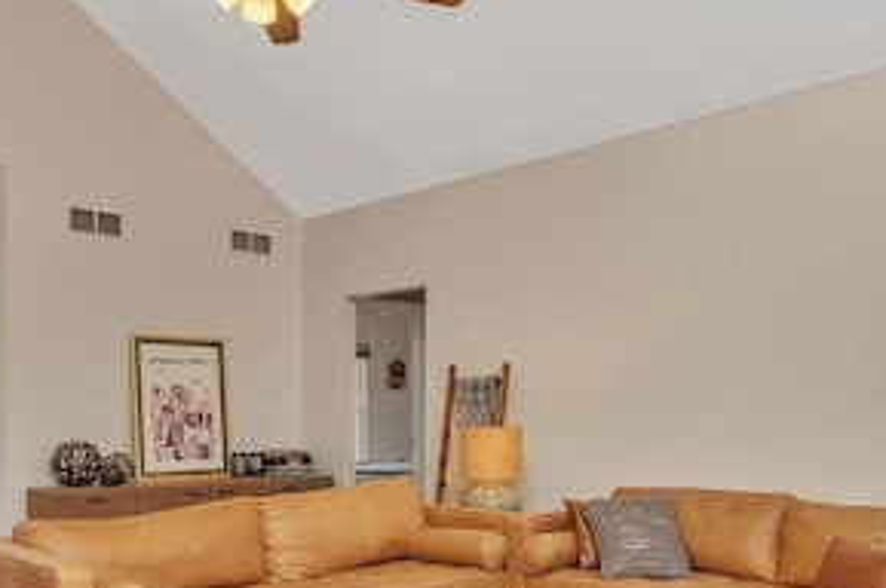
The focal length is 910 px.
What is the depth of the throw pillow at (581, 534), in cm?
435.7
